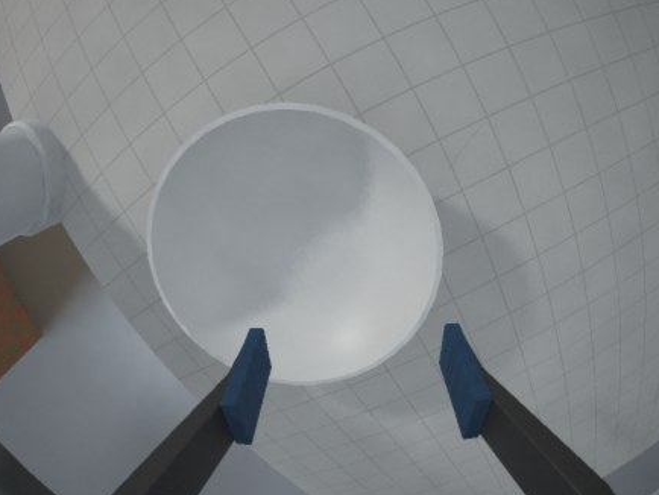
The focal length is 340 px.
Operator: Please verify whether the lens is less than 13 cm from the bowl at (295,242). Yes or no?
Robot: No
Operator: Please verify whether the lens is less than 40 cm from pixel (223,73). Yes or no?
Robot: Yes
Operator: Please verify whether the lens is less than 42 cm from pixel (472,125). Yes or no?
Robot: Yes
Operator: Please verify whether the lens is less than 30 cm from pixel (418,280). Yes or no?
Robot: Yes
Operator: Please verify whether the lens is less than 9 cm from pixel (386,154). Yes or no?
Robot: No
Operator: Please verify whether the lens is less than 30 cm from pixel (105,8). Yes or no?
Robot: Yes
